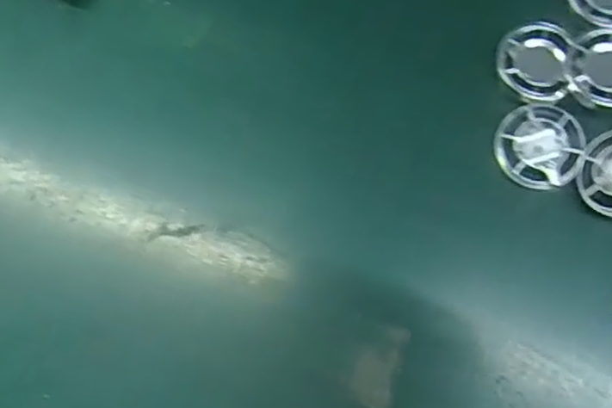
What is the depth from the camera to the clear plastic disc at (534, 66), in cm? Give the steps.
Edge pixels: (535, 21), (535, 102)
Physical size across the line of sight ≈ 3.7 cm
Size in the image = 102 − 21 = 81 px
Focal length ≈ 690 px
Distance = focal length × physical size / size in the image = 690 × 3.7 / 81 = 31.5 cm
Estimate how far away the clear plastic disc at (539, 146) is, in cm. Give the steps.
Edge pixels: (493, 145), (586, 145)
Physical size across the line of sight ≈ 4.2 cm
Size in the image = 586 − 493 = 93 px
Distance = focal length × physical size / size in the image = 690 × 4.2 / 93 = 31.2 cm
